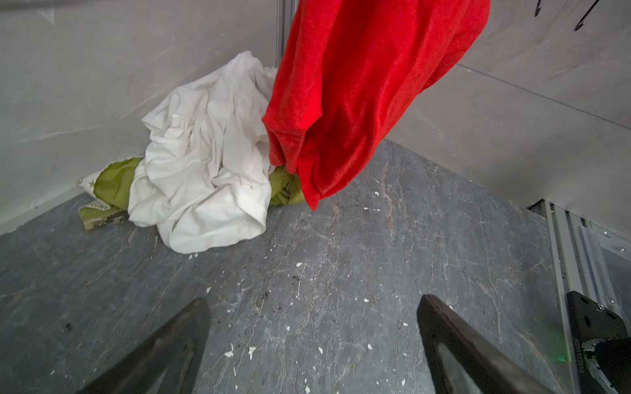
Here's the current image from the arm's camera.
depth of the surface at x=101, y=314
~10.2in.

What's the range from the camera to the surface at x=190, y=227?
~12.3in.

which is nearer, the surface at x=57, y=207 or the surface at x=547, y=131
The surface at x=57, y=207.

